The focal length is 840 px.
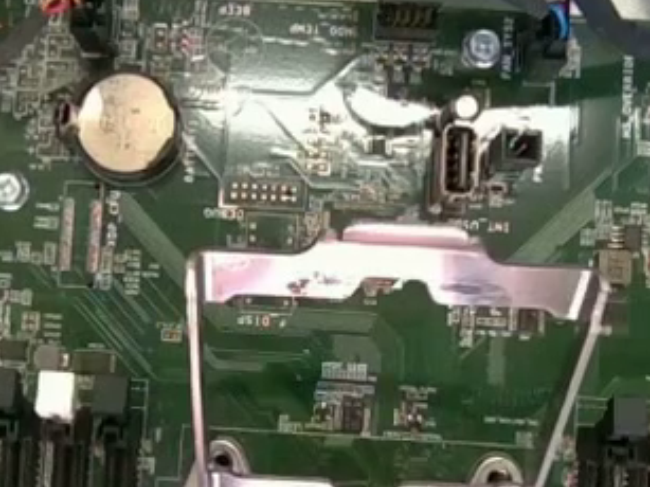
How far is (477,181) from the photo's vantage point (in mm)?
163

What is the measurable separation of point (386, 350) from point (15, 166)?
0.09 m

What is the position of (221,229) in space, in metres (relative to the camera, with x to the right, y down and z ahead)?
(-0.021, -0.003, 0.173)

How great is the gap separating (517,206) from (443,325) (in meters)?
0.03

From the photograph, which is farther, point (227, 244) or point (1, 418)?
point (227, 244)

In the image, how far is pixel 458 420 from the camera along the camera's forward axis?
16.8 centimetres

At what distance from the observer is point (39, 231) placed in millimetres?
171

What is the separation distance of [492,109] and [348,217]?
37 millimetres

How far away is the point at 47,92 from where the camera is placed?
0.576 feet

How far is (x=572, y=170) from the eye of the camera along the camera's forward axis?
178 millimetres

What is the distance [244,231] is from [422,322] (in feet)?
0.13

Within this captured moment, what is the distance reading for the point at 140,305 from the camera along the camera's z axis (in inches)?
6.67

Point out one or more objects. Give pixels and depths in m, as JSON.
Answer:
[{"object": "board", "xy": [312, 149], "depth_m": 0.176}]

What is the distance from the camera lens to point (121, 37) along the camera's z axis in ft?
0.58

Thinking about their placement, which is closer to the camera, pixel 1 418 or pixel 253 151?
pixel 1 418

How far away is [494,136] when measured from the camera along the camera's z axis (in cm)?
17.8

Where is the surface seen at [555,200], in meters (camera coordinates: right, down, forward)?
(0.047, -0.009, 0.177)
